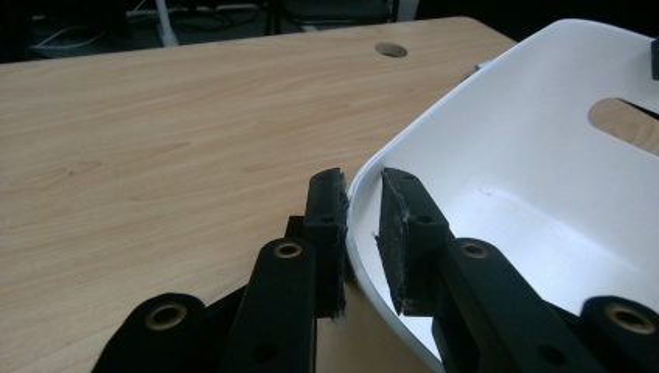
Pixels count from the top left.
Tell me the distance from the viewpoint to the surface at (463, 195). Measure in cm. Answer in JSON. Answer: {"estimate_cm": 26.2}
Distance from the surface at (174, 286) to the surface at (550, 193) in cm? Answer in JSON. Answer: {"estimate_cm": 28.7}
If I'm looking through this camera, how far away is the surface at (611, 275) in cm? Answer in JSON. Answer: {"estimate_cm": 24.4}
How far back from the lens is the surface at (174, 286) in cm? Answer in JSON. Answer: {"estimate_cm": 21.7}
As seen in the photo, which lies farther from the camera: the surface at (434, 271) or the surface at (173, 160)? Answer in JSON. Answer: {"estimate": "surface at (173, 160)"}
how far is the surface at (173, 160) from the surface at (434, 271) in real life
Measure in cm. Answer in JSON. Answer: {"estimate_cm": 27.2}
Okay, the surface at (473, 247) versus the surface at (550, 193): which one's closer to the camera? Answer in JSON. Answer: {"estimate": "surface at (473, 247)"}
